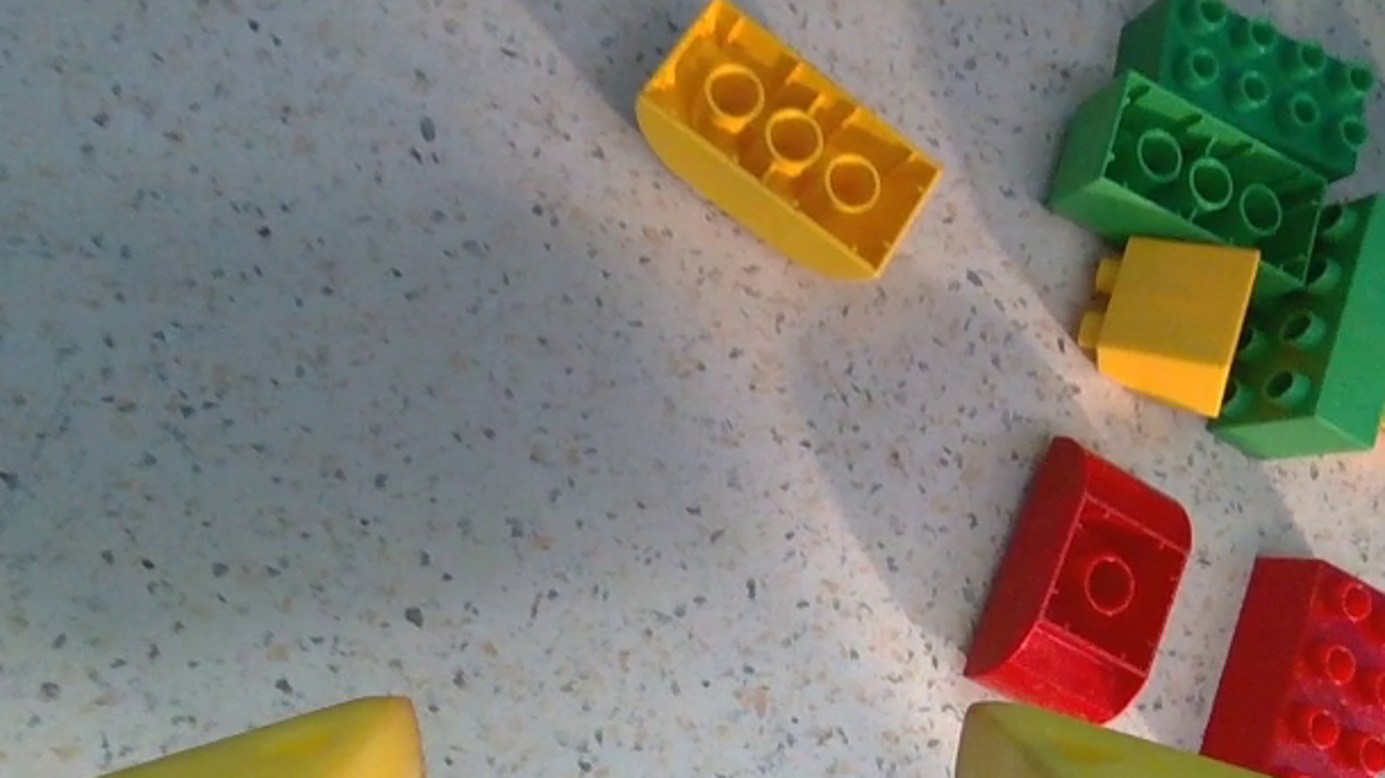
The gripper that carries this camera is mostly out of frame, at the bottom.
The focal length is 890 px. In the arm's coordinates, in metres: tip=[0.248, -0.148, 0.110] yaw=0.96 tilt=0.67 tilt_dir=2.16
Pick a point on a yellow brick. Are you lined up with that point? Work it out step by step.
Yellow brick: at (785, 137)
Spot straight below the gripper: (560, 652)
Error right in the image ≈ 0.044 m
Error up in the image ≈ 0.111 m
Image right, in the arm's axes = (cos(yaw), sin(yaw)) = (cos(0.96), sin(0.96)) = (0.574, 0.819)
Image up, in the arm's axes = (-sin(yaw), cos(yaw)) = (-0.819, 0.574)
Move = error right × image right + error up × image up = 0.044 × (0.574, 0.819) + 0.111 × (-0.819, 0.574) = (-0.066, 0.100) m
Goal = tip + move = (0.248, -0.148) + (-0.066, 0.100) = (0.182, -0.048) m
Distance to move = √((-0.066)² + 0.100²) = 0.120 m
Lined up (within 0.02 m)? 0.120 ≥ 0.02, so no
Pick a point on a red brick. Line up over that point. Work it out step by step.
Red brick: at (1320, 676)
Spot straight below the gripper: (560, 652)
Error right in the image ≈ 0.179 m
Error up in the image ≈ -0.008 m
Image right, in the arm's axes = (cos(yaw), sin(yaw)) = (cos(0.96), sin(0.96)) = (0.574, 0.819)
Image up, in the arm's axes = (-sin(yaw), cos(yaw)) = (-0.819, 0.574)
Move = error right × image right + error up × image up = 0.179 × (0.574, 0.819) + (-0.008) × (-0.819, 0.574) = (0.109, 0.142) m
Goal = tip + move = (0.248, -0.148) + (0.109, 0.142) = (0.357, -0.006) m
Distance to move = √(0.109² + 0.142²) = 0.179 m
Already lined up (within 0.02 m)? 0.179 ≥ 0.02, so no
